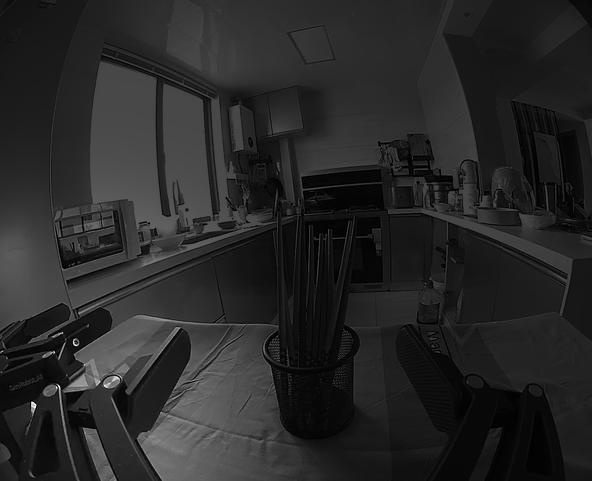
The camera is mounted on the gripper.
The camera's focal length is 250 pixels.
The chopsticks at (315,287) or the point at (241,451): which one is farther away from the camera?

The chopsticks at (315,287).

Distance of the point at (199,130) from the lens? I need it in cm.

224.7 centimetres.

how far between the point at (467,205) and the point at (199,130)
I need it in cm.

244.2 centimetres.

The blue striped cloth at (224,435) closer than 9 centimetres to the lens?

No.

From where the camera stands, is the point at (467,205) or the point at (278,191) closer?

The point at (467,205).

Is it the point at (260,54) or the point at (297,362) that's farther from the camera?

The point at (260,54).

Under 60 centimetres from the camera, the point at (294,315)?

Yes.

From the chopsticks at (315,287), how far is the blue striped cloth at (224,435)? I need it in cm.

19.3 centimetres.

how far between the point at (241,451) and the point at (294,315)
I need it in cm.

15.6 centimetres.

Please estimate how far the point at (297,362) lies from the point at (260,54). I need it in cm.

236.3 centimetres.

